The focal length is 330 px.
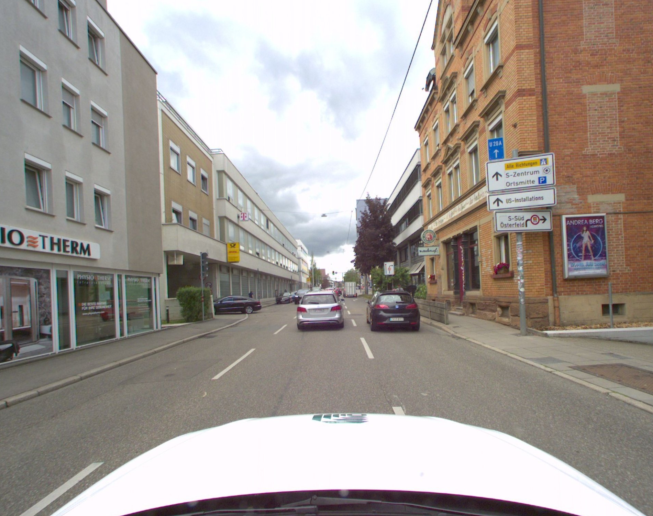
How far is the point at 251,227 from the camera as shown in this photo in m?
38.0

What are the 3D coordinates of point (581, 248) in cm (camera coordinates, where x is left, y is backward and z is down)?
(-756, -975, -25)

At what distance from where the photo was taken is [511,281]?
10.8 m

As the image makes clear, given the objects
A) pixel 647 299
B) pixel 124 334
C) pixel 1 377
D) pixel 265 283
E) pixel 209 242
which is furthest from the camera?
pixel 265 283

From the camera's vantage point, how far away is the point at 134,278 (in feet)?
44.4

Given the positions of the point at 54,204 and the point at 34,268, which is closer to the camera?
the point at 34,268

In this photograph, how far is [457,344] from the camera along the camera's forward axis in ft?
27.8

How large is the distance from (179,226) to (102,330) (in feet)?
31.5

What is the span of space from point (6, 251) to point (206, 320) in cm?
1118

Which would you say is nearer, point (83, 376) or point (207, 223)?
point (83, 376)

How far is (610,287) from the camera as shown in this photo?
9125 mm

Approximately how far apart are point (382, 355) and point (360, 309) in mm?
16030

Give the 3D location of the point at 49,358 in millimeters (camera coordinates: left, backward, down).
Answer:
(7035, -8481, 2537)

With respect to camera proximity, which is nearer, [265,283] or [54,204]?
[54,204]

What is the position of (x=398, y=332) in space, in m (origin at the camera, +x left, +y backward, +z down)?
(-2.47, -11.13, 2.52)

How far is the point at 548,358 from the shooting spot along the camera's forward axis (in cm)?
641

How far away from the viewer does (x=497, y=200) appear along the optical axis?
966 cm

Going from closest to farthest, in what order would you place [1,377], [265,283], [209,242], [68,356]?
[1,377] → [68,356] → [209,242] → [265,283]

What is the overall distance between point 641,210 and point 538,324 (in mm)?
4615

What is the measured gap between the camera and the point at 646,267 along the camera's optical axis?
384 inches

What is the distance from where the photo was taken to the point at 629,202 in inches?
392

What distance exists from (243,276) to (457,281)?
26.1 m

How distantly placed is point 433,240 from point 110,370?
15679 millimetres
